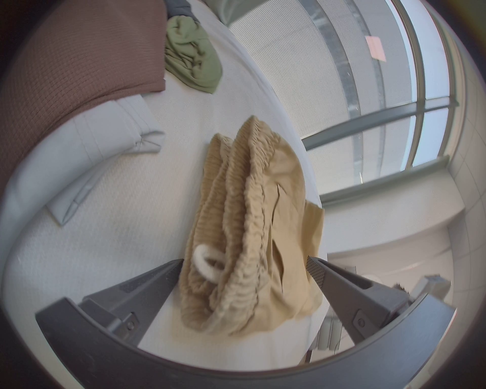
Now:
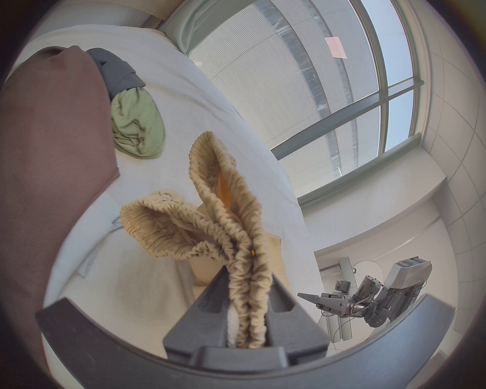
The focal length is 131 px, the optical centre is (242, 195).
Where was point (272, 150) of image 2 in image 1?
[301, 140]
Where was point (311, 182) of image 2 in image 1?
[334, 181]
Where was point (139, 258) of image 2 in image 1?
[170, 208]
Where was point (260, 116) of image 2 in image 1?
[296, 102]
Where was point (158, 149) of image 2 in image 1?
[214, 83]
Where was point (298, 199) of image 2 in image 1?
[320, 196]
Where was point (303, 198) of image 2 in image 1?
[322, 197]
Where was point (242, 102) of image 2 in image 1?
[279, 84]
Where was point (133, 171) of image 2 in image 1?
[181, 94]
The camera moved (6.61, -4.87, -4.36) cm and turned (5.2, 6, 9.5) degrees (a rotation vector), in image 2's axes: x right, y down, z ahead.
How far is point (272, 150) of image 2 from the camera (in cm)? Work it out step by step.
In image 1: (301, 140)
Lens distortion: too large to triangulate
Depth ≈ 149.4 cm
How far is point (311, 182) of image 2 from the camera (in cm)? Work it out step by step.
In image 1: (334, 181)
Lens distortion: too large to triangulate
Depth ≈ 187.2 cm
